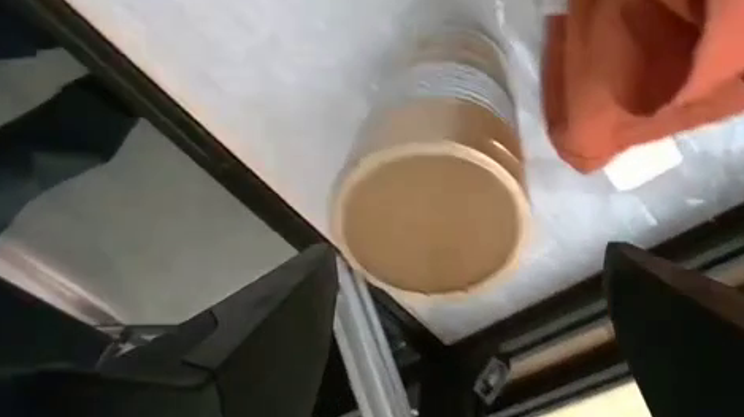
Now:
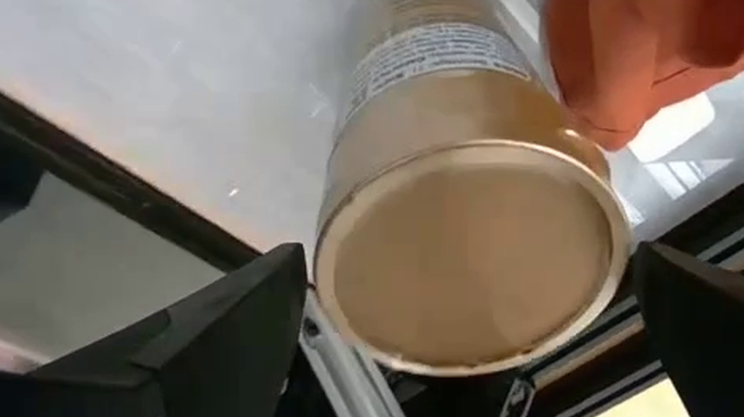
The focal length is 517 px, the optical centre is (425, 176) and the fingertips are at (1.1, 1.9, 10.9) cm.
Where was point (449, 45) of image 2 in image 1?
[445, 79]
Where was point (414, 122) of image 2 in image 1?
[404, 126]
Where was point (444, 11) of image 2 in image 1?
[455, 54]
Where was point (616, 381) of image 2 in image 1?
[584, 376]
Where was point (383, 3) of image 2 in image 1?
[417, 39]
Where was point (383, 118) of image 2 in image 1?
[387, 119]
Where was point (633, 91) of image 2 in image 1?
[599, 126]
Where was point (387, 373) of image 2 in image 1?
[390, 334]
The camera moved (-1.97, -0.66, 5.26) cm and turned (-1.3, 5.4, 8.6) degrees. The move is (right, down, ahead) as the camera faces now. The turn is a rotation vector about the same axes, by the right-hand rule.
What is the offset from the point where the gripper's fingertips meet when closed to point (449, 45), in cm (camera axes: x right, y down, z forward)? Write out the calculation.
In image 1: (445, 79)
Lens distortion: small
With the camera's turn undone = (445, 79) rotated by (1.3, -5.4, -8.6) degrees = (381, 68)
Parallax in x = 381 - 449 = -68 px
Pixels from centre = 381 - 425 = -44 px
Depth = (focal length × move right - pixels from centre × move ahead) / parallax = (517 × (-1.97) - (-44) × 5.26) / (-68) = (-1018.49 - (-231.44)) / (-68) = -787.05 / (-68) = 11.6 cm
Right of the camera = (x - centre x) × depth / focal length = (449 - 425) × 11.6 / 517 = 0.5 cm
Down from the camera = (y - centre y) × depth / focal length = (45 - 176) × 11.6 / 517 = -2.9 cm
Offset = (right, down, depth) - fingertips = (0.5, -2.9, 11.6) - (1.1, 1.9, 10.9) = (-0.6, -4.8, 0.7) cm
Between the fingers? no
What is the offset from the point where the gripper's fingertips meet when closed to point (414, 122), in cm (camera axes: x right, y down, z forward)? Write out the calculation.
In image 1: (404, 126)
Lens distortion: small
With the camera's turn undone = (404, 126) rotated by (1.3, -5.4, -8.6) degrees = (347, 121)
Parallax in x = 347 - 414 = -67 px
Pixels from centre = 347 - 425 = -78 px
Depth = (focal length × move right - pixels from centre × move ahead) / parallax = (517 × (-1.97) - (-78) × 5.26) / (-67) = (-1018.49 - (-410.28)) / (-67) = -608.21 / (-67) = 9.1 cm
Right of the camera = (x - centre x) × depth / focal length = (414 - 425) × 9.1 / 517 = -0.2 cm
Down from the camera = (y - centre y) × depth / focal length = (122 - 176) × 9.1 / 517 = -1.0 cm
Offset = (right, down, depth) - fingertips = (-0.2, -1.0, 9.1) - (1.1, 1.9, 10.9) = (-1.3, -2.9, -1.8) cm
Between the fingers? no
